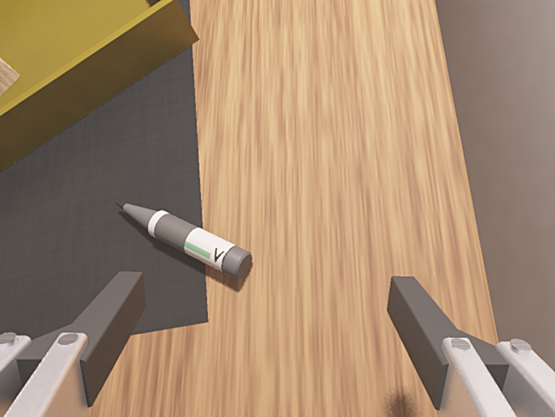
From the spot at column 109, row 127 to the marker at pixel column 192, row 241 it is 12.8 cm.
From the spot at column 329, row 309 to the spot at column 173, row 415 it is 9.8 cm.
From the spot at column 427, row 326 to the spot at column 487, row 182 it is 69.0 cm.
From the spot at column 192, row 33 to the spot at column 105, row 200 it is 13.5 cm.
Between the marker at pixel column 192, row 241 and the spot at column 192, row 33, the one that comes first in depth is the marker at pixel column 192, row 241.
